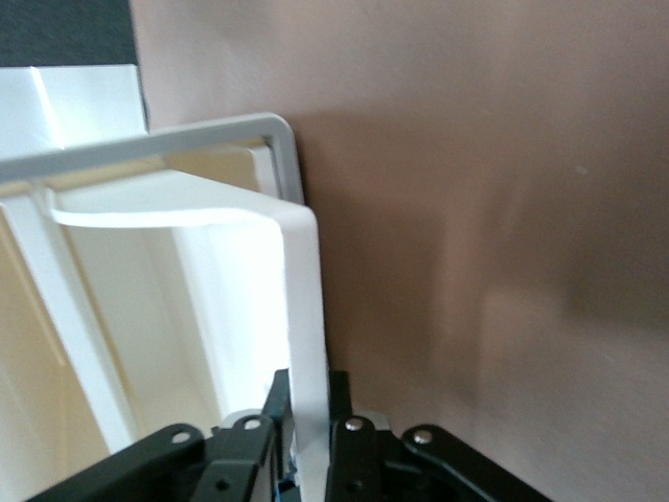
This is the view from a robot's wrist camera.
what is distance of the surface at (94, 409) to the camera 22.0 cm
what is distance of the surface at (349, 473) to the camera 8.9 cm
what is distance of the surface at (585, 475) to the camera 15.7 cm
